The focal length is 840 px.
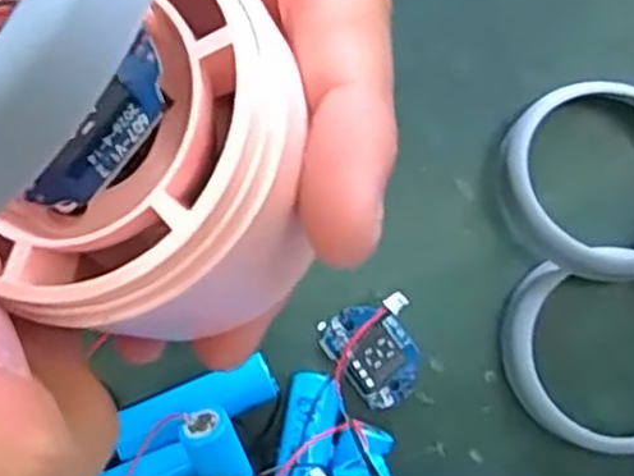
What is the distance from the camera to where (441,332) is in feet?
0.854

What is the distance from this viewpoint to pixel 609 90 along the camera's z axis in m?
0.263

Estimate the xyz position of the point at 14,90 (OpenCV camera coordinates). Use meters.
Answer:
(-0.030, -0.015, 0.080)

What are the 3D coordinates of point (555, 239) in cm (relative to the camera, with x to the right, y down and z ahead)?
(6.5, 0.0, 24.8)

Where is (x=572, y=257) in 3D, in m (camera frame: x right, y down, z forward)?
(0.069, 0.005, 0.249)

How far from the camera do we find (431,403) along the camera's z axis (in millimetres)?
260

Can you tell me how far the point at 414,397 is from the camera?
0.260m

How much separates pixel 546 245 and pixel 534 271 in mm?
11

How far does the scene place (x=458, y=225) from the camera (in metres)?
0.264

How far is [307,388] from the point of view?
0.241 metres

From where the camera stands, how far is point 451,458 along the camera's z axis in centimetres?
26.0

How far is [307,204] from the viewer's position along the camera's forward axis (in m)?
0.119

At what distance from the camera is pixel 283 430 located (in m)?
0.241
